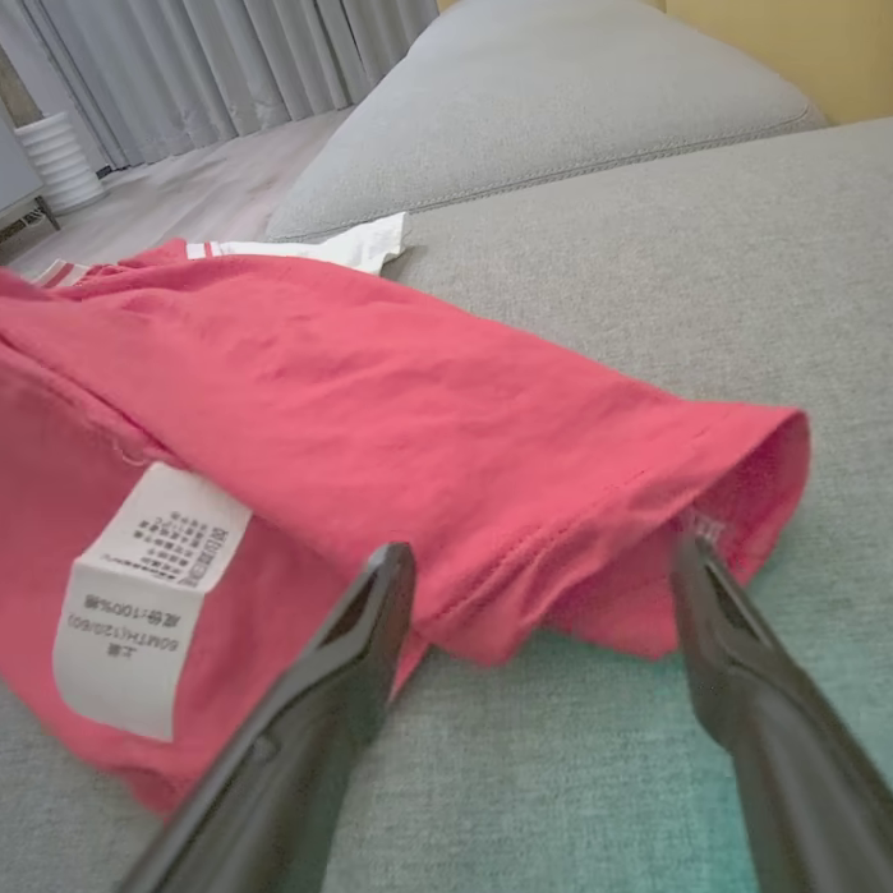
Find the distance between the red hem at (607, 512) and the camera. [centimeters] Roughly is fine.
13 cm.
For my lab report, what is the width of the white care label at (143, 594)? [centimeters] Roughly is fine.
3 cm.
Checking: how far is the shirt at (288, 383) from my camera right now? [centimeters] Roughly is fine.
19 cm.
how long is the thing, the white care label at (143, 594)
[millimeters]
59 mm.
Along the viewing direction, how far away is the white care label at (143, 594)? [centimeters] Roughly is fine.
13 cm.
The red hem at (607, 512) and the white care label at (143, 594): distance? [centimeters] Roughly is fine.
10 cm.
